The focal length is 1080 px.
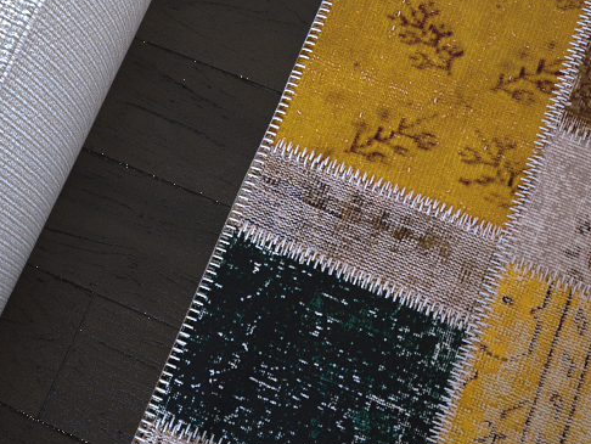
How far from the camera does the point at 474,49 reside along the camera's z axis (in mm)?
1270

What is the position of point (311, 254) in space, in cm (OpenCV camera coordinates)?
(2, 4, 122)

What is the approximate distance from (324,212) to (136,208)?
0.70 feet

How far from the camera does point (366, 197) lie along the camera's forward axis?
1.23 m

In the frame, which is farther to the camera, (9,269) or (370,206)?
(370,206)

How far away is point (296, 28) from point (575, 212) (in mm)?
383

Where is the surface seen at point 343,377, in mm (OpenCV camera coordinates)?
(50, 166, 1185)

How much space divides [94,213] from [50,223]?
5cm

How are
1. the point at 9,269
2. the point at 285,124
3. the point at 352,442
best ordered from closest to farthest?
the point at 9,269
the point at 352,442
the point at 285,124

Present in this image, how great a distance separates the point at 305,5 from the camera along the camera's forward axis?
50.9 inches

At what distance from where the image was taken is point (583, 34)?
1.27 m

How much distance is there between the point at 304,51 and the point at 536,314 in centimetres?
40

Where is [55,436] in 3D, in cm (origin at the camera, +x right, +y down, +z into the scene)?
(-26, 23, 118)

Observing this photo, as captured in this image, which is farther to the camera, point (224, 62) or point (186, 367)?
point (224, 62)

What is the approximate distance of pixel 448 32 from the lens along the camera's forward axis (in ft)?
4.18

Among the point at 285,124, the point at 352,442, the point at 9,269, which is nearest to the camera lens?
the point at 9,269

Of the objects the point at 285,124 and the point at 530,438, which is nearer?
the point at 530,438

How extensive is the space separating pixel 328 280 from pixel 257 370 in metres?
0.13

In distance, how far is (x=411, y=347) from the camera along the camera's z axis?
119 centimetres

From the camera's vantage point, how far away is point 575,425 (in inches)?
46.3

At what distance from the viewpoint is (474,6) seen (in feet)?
4.21

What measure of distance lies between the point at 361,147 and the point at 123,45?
0.30 metres

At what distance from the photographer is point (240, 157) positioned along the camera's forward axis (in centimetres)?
125
